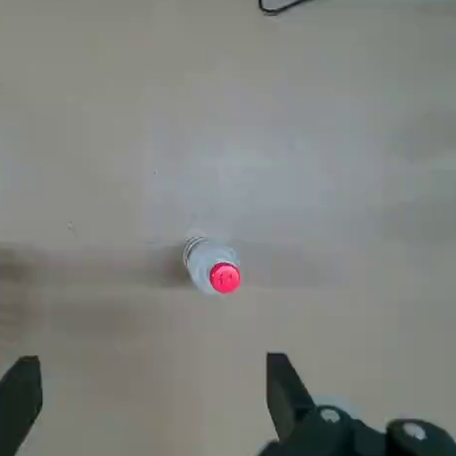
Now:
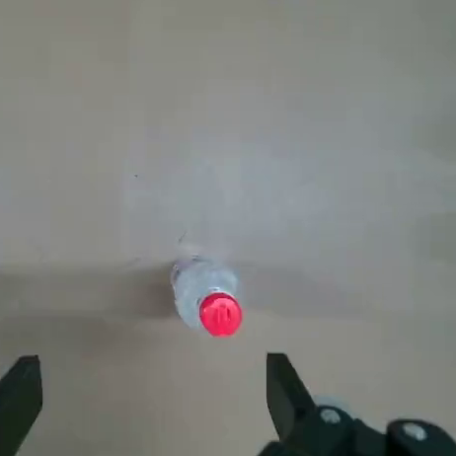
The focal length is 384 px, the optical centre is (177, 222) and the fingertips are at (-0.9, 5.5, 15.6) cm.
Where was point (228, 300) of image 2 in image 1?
[231, 268]
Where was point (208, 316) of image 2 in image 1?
[215, 279]
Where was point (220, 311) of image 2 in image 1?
[224, 275]
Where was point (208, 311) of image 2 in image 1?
[215, 275]
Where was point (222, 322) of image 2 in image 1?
[226, 283]
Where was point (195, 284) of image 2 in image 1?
[205, 257]
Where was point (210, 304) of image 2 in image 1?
[217, 270]
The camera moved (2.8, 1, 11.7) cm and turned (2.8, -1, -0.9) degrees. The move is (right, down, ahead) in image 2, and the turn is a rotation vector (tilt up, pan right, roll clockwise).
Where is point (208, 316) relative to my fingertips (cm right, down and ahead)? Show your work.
Same point in image 1: (215, 279)
Lens distortion: small
With the camera's turn undone = (215, 279) rotated by (-2.8, 1, 0.9) degrees = (221, 299)
Shift in y = 299 - 316 = -17 px
Pixels from centre = 299 - 222 = 77 px
Depth = (focal length × move down - pixels from centre × move ahead) / shift = (384 × 1 - 77 × 11.7) / (-17) = (384 - 900.9) / (-17) = -516.9 / (-17) = 30.4 cm
Right of the camera = (x - centre x) × depth / focal length = (208 - 177) × 30.4 / 384 = 2.5 cm
Down from the camera = (y - centre y) × depth / focal length = (316 - 222) × 30.4 / 384 = 7.4 cm
Offset = (right, down, depth) - fingertips = (2.5, 7.4, 30.4) - (-0.9, 5.5, 15.6) = (3.4, 1.9, 14.8) cm
Between the fingers? no
